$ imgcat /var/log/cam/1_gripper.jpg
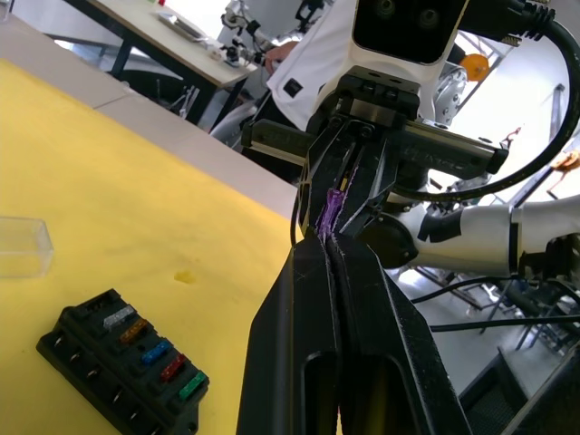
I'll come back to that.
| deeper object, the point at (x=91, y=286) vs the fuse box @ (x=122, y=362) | point at (x=91, y=286) |
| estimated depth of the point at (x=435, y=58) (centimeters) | 15.3 |
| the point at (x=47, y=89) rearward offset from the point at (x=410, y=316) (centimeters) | 39.8 |
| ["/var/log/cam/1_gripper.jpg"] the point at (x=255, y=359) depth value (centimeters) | 6.0 |
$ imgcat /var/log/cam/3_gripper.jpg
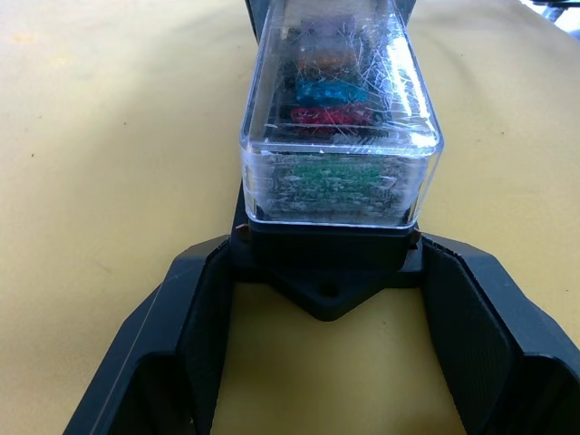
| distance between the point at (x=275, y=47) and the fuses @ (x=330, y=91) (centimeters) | 2.5 |
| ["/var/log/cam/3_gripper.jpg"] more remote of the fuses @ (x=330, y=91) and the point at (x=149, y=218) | point at (x=149, y=218) |
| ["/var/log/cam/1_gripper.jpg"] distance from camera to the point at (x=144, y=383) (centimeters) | 19.1 |
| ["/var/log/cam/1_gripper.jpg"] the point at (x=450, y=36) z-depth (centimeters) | 14.8 |
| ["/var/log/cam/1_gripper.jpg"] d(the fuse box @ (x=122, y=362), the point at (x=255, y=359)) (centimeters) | 16.8 |
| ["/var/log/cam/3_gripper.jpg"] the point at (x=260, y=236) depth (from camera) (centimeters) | 8.1 |
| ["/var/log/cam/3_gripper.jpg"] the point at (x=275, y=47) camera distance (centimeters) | 9.0 |
